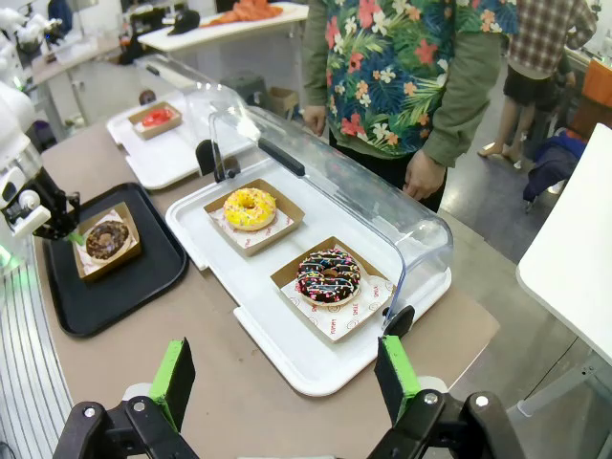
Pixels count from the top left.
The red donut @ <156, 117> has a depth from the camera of 888 mm.
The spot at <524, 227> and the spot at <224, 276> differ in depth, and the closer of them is the spot at <224, 276>.
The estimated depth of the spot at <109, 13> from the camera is 2517 mm.
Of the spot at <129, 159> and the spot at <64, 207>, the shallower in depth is the spot at <64, 207>.
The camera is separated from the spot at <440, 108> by 638 mm.
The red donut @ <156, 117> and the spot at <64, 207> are 462 mm apart.
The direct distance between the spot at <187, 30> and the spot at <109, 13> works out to 1778 mm.
